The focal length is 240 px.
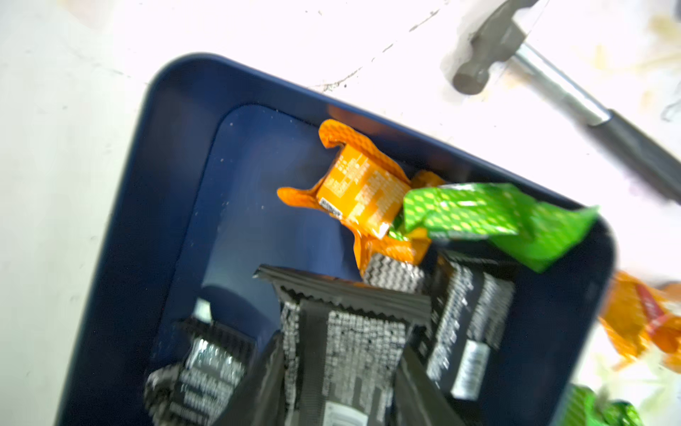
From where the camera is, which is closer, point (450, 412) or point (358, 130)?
point (450, 412)

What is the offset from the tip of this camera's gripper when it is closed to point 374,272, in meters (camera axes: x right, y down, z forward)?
(0.021, -0.018, 0.033)

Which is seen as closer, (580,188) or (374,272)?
(374,272)

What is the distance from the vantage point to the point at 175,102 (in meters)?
0.091

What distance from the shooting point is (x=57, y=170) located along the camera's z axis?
137 mm

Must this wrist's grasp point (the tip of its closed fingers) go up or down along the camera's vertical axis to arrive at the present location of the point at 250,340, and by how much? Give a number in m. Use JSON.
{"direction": "down", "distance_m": 0.024}

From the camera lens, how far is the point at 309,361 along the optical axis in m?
0.081

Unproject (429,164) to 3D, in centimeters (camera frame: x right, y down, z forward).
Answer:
(4.5, -1.9, 11.5)

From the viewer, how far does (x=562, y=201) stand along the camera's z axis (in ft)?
0.311

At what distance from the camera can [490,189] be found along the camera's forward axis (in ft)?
0.342

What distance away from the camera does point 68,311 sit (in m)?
0.143

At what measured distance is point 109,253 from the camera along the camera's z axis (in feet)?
0.282

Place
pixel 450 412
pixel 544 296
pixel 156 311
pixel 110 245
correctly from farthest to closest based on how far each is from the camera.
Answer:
pixel 156 311
pixel 544 296
pixel 110 245
pixel 450 412

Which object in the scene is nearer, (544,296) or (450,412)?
(450,412)

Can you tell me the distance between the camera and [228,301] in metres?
0.144

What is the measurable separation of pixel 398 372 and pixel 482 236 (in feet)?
0.242

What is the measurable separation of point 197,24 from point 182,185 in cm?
8.8

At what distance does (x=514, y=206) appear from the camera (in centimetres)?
10.0

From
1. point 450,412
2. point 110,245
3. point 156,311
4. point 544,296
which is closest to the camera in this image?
point 450,412

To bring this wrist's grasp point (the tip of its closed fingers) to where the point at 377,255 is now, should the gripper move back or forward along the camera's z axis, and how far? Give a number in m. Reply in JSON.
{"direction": "forward", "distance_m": 0.032}

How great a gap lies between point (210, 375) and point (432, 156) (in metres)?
0.153

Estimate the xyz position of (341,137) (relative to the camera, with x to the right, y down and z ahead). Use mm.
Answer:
(3, -32, 116)

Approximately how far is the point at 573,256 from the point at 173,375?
8.45 inches

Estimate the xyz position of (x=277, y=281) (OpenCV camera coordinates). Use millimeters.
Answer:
(-20, 24, 81)

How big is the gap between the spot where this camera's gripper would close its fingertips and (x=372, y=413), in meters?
0.024

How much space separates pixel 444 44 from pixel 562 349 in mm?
155

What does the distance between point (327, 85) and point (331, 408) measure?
144 mm
